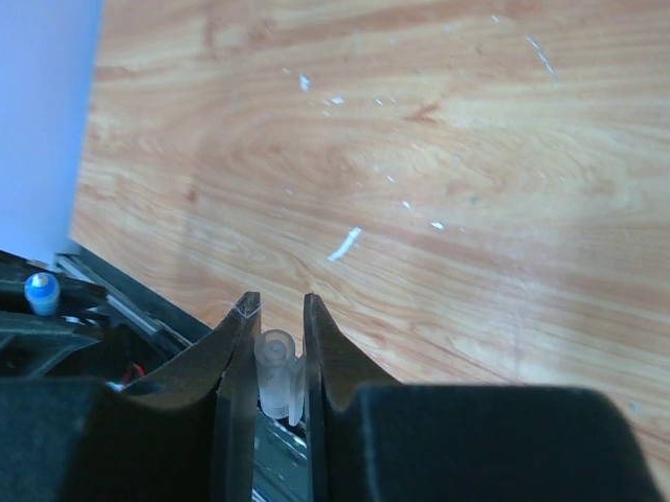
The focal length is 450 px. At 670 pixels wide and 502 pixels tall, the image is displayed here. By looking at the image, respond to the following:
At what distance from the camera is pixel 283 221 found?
0.36 metres

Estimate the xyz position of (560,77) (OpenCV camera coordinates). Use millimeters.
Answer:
(113, -87, 233)

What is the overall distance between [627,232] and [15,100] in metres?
0.76

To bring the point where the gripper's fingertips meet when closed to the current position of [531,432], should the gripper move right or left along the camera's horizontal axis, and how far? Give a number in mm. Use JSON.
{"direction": "right", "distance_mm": 31}

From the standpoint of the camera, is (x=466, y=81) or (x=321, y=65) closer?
(x=466, y=81)

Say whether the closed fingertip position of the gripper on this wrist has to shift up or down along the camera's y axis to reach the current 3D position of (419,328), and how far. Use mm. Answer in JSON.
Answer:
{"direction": "down", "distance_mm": 28}

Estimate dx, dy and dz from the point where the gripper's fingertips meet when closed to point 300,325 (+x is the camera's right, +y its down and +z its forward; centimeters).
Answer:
(-1.0, 3.8, 19.3)

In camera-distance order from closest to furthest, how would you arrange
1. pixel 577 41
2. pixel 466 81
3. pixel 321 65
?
pixel 577 41 → pixel 466 81 → pixel 321 65

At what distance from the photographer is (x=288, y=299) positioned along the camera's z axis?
1.149 feet

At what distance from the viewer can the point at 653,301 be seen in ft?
0.67

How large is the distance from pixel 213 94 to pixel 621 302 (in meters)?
0.38

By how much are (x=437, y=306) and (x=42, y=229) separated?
2.218 feet

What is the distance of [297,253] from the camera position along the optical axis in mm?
346

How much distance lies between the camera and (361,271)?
30.6 cm

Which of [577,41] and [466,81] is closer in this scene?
[577,41]

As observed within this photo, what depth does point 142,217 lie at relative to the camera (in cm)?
52.1

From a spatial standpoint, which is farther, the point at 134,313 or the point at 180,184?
the point at 134,313

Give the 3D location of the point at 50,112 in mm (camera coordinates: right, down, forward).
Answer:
(-436, -213, 654)

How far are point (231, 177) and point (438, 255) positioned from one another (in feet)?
0.72

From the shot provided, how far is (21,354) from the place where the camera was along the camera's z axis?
19.5 centimetres

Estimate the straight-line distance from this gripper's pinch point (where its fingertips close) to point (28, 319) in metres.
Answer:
0.11

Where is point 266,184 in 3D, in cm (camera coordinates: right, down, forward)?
(-5.8, -5.6, 37.6)

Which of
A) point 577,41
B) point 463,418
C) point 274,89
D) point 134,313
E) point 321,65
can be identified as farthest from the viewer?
point 134,313

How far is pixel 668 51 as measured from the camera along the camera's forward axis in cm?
20.5

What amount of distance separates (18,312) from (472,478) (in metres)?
0.20

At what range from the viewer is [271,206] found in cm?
37.0

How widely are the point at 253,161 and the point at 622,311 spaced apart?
288 millimetres
